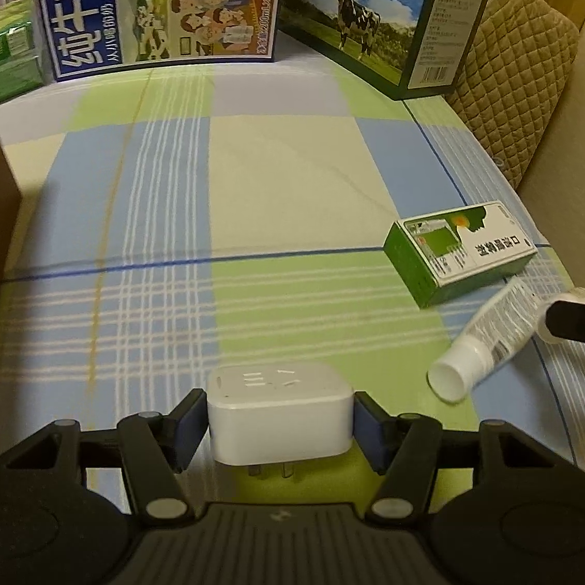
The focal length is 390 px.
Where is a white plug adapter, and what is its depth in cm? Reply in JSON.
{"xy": [280, 416], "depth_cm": 12.9}
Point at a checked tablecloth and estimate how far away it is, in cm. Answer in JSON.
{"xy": [269, 193], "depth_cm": 28.7}
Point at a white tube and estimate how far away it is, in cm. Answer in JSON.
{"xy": [486, 333], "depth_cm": 21.8}
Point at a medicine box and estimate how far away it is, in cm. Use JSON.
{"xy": [461, 253], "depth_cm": 23.7}
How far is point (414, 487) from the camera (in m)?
0.07
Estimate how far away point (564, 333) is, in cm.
15.7
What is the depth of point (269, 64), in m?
0.41
